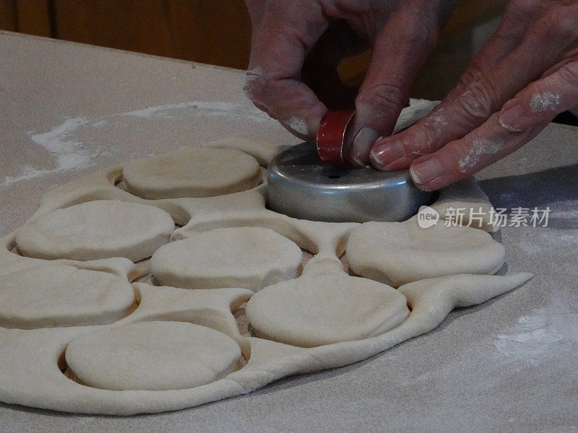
- How long is the cut dough round located at x=152, y=356?
[A] 7.3 centimetres
[B] 14.7 centimetres
- A
